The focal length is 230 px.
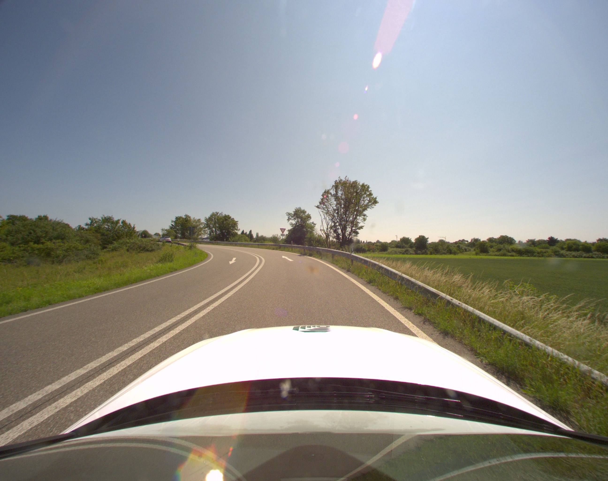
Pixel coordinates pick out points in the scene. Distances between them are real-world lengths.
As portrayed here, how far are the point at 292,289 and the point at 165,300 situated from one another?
3.43m

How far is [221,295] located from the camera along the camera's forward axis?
6361mm

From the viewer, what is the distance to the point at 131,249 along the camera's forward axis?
1222 inches

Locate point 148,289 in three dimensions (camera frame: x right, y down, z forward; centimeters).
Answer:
(-536, 166, 763)

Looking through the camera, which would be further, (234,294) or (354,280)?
(354,280)

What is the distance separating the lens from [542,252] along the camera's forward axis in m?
79.9

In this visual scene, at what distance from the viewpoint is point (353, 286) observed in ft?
23.6

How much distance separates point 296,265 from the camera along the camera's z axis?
13.5 metres

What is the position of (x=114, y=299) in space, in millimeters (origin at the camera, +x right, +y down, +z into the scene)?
(-5414, 1673, 6367)

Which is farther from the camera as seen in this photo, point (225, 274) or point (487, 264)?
point (487, 264)

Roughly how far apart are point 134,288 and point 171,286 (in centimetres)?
119

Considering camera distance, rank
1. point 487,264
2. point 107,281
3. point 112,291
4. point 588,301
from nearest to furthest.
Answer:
point 112,291
point 107,281
point 588,301
point 487,264

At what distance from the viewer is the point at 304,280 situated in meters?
8.55

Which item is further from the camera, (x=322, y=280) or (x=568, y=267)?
(x=568, y=267)

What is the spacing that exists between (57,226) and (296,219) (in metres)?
26.4

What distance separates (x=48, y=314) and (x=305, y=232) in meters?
29.6

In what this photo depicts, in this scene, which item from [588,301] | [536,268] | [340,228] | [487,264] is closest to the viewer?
[588,301]

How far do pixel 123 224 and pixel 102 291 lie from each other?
1894 inches

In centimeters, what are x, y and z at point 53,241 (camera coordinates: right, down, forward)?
(-2464, 20, 2199)

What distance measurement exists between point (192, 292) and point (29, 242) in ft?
88.3

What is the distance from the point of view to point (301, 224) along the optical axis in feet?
109

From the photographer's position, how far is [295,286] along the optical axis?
736cm

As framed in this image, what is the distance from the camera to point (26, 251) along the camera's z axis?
56.4 ft
